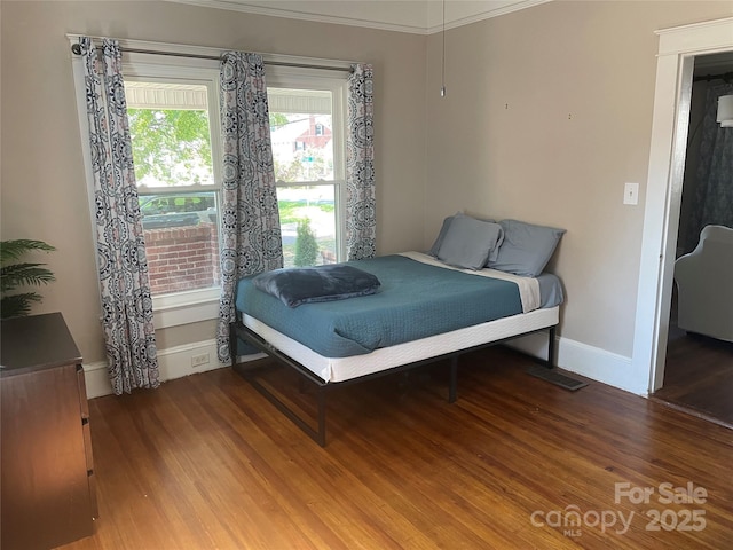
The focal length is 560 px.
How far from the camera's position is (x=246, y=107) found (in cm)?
352

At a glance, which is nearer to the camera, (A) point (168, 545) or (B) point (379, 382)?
(A) point (168, 545)

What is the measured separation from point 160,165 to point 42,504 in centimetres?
206

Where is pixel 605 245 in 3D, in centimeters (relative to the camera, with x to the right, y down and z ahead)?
(146, -18, 344)

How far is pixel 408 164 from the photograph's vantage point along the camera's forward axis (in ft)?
14.8

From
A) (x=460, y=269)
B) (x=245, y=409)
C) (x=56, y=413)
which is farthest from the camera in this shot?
(x=460, y=269)

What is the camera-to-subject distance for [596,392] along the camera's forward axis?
11.2 ft

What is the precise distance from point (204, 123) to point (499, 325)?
2.24 meters

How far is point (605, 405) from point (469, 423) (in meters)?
0.84

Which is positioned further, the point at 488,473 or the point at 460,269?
the point at 460,269

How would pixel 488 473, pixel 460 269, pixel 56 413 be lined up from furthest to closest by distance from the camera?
pixel 460 269 → pixel 488 473 → pixel 56 413

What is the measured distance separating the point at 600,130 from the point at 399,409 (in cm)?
205

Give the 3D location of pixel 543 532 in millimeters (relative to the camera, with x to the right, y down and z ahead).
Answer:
(691, 1004, 2193)

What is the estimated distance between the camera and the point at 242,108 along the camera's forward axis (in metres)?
3.51

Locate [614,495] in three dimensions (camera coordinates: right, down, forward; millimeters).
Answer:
(1070, 951, 2424)

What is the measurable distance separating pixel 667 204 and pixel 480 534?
81.4 inches

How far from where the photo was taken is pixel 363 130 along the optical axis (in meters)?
4.06

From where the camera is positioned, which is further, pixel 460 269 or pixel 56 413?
pixel 460 269

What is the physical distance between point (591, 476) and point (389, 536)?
40.1 inches

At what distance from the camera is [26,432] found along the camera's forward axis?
6.68 ft

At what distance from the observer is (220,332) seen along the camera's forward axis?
375cm

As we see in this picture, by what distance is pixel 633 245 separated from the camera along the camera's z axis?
3.29 metres

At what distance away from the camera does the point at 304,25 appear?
3787 millimetres
